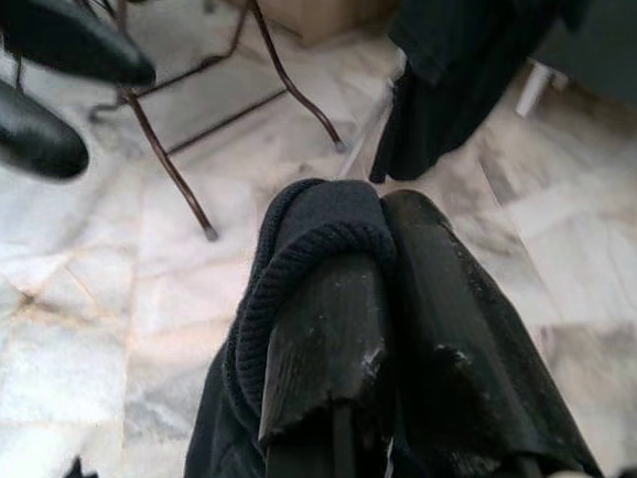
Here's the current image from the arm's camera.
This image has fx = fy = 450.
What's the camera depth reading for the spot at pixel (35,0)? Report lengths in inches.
8.0 inches
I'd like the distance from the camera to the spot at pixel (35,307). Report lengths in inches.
40.8 inches
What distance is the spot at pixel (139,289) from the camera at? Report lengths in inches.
41.8 inches
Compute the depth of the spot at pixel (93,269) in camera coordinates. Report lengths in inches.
43.6 inches
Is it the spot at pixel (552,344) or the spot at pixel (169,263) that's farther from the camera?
the spot at pixel (169,263)
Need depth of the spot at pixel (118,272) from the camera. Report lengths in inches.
43.2 inches
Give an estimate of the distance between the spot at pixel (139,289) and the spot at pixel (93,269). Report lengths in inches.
5.8 inches
